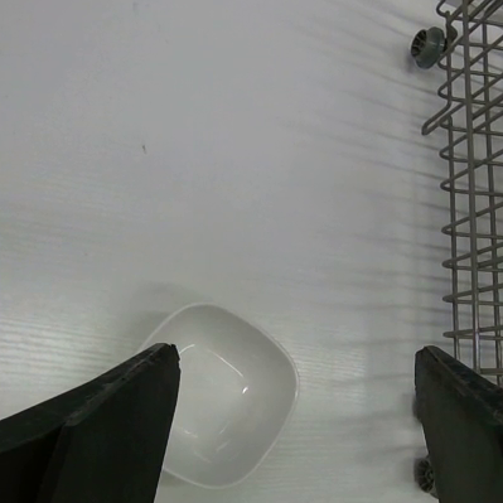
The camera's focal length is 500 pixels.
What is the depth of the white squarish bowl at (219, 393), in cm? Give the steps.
Actual size: about 11.2 cm
Edges: (208, 304), (241, 481)
Size in the image = sqrt((241 - 208)^2 + (481 - 304)^2) = 180 px
Distance from the camera = focal length * actual size / size in the image = 500 * 11.2 / 180 = 31.1 cm
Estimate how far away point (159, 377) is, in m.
0.130
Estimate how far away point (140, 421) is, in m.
0.116
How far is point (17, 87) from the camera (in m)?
0.328
